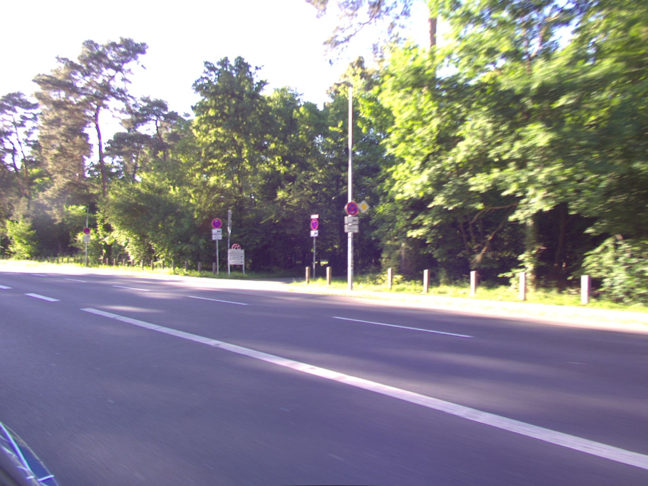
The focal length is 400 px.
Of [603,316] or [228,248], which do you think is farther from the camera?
[228,248]

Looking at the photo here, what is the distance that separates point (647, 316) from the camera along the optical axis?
938cm

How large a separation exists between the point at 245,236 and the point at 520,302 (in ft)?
61.2

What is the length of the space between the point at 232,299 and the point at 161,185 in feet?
78.5

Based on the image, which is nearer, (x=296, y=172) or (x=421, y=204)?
(x=421, y=204)

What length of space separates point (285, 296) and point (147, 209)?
2316 cm

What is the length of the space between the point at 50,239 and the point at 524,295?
58198 mm

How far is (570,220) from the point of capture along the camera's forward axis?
57.8 ft

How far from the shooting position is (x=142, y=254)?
109 feet

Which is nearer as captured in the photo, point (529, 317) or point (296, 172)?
point (529, 317)

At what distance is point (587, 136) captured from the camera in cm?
996

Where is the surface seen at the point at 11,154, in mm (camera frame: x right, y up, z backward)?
(-38775, 10726, -51064)

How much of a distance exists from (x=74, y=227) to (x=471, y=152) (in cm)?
5671

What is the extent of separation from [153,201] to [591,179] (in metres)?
29.6

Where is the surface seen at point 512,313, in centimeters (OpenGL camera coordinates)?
(425, -155, -904)

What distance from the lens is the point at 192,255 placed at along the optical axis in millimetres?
29400

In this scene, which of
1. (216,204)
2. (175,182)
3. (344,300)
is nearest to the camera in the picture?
(344,300)

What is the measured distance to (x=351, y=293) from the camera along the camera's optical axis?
46.1ft

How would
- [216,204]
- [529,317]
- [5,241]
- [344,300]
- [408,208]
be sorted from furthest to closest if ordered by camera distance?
[5,241] → [216,204] → [408,208] → [344,300] → [529,317]

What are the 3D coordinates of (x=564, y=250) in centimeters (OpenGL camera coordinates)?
(1080, -35, -1786)

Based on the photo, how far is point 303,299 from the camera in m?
12.1

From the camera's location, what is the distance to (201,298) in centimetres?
1235

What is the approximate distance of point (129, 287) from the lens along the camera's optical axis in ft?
54.1
